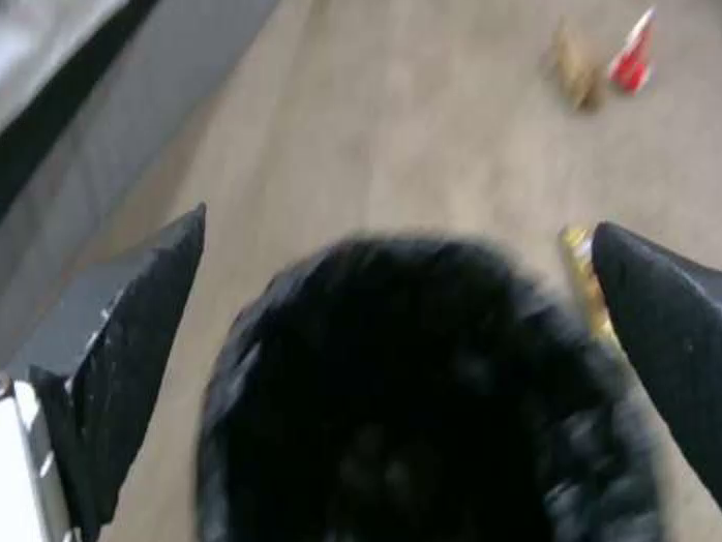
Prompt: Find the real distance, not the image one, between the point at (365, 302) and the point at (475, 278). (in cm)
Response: 8.7 centimetres

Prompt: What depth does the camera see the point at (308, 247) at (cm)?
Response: 75.7 centimetres

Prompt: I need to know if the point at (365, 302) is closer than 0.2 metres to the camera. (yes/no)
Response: no

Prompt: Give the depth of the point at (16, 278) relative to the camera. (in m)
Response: 0.602 metres

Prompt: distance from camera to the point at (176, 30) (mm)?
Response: 839 millimetres

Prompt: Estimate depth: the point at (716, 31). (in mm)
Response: 1176 millimetres

